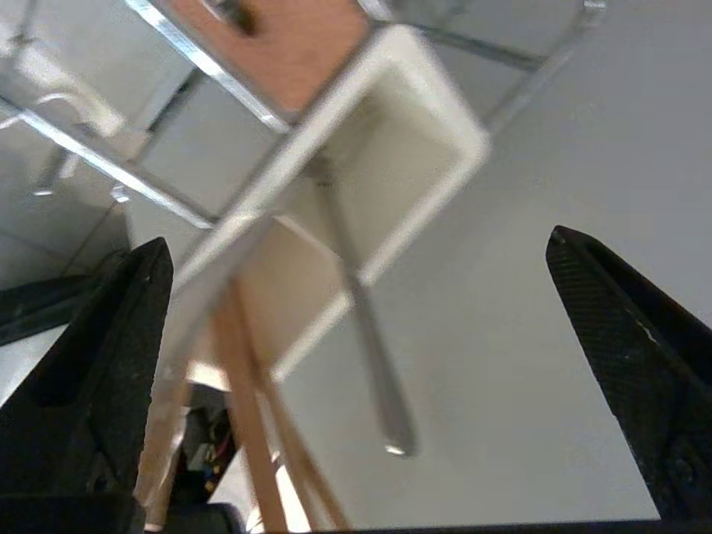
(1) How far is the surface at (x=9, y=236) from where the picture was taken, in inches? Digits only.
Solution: 27
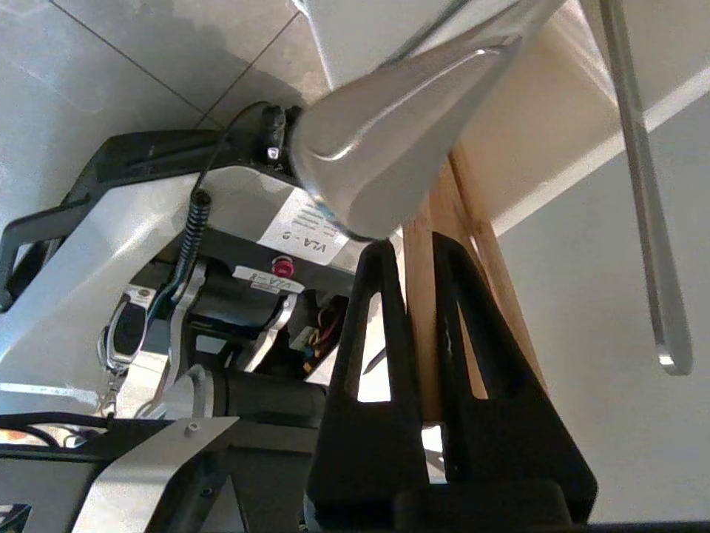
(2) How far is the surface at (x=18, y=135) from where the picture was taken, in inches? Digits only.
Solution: 28
